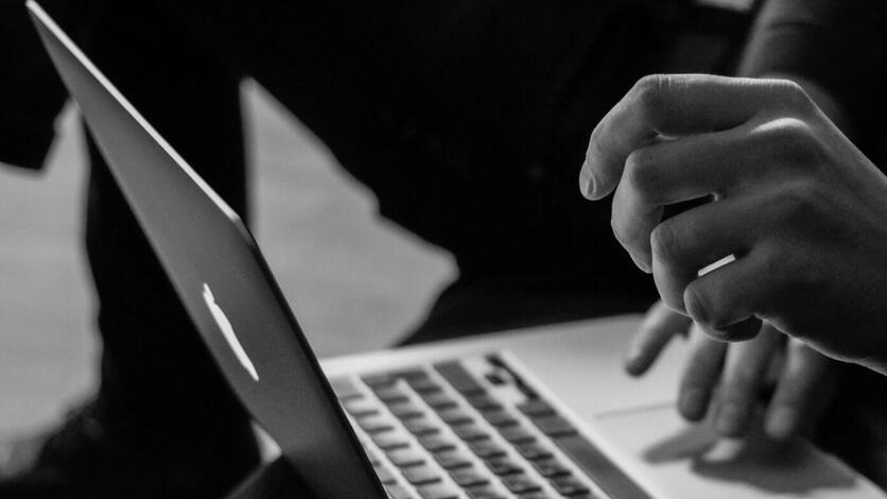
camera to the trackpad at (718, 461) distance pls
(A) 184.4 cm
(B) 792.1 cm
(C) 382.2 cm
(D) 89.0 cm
(D)
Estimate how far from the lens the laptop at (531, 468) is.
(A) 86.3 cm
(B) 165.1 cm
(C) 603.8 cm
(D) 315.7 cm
(A)
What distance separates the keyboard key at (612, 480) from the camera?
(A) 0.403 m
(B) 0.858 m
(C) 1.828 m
(B)
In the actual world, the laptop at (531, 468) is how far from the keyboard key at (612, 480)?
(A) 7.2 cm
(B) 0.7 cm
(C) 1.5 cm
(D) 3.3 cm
(D)
